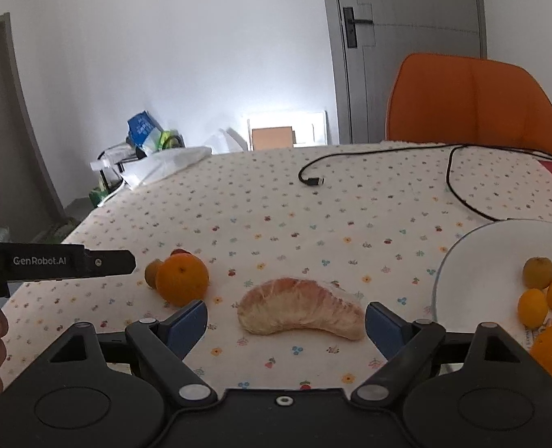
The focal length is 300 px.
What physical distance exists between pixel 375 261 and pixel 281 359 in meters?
0.116

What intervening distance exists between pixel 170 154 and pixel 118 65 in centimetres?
177.7

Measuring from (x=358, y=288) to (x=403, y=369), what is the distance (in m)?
0.164

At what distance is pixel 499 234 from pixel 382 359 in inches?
5.33

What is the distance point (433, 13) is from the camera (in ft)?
3.816

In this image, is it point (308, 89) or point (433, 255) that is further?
point (308, 89)

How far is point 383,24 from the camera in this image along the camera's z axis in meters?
1.278

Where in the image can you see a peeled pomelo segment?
[300, 308]

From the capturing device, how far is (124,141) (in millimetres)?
1991

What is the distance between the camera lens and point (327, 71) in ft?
4.952

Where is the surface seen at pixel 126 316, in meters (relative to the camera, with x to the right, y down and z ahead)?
(-0.130, 0.079, 0.232)

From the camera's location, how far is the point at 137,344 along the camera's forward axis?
0.241 feet

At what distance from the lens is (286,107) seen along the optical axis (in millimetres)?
1673

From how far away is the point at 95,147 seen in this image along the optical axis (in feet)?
6.810

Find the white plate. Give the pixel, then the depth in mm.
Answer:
[479,245], 187 mm

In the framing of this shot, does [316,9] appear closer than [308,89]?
Yes

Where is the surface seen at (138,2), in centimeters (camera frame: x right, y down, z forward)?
(-89.2, -142.8, 141.0)

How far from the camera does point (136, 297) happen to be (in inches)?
9.90

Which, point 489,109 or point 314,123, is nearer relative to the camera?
point 489,109
